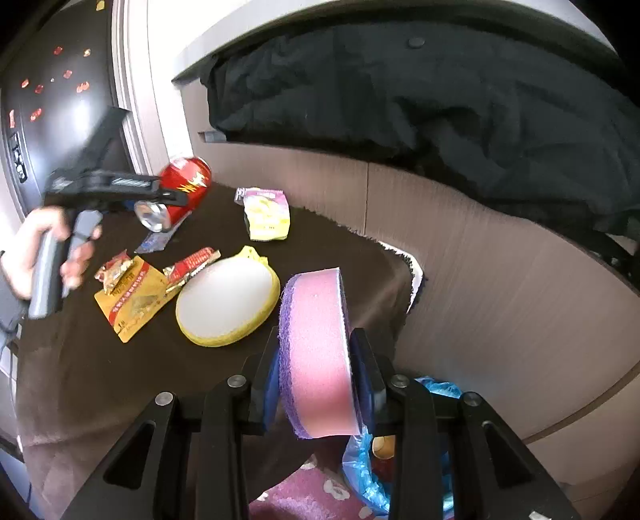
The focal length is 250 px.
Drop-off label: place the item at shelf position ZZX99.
Out of pixel 263,165 and the blue bag located at 368,472, which one is the farther away? Answer in a sentence.
Measured from the camera, the farther of pixel 263,165 and the blue bag located at 368,472 is pixel 263,165.
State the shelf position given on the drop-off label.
The shelf position is ZZX99.
How far does the camera sit from the pale yellow pouch located at 266,214? Answer in a sentence.
The pale yellow pouch located at 266,214 is at a depth of 32.7cm.
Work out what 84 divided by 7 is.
It is 12.
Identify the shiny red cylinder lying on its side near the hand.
It is a red drink can.
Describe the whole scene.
A dark brown cloth holds a drink can, several snack wrappers and a round white item with a yellow rim. A hand at the left grips a black and grey handheld device, while black gripper jaws in the foreground surround a pink and purple object. Behind them are a wood-grained panel, a large black covering and a dark door.
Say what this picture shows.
A gripper's black jaws are around a pink and purple round object above a dark cloth holding a can, wrappers and other small items.
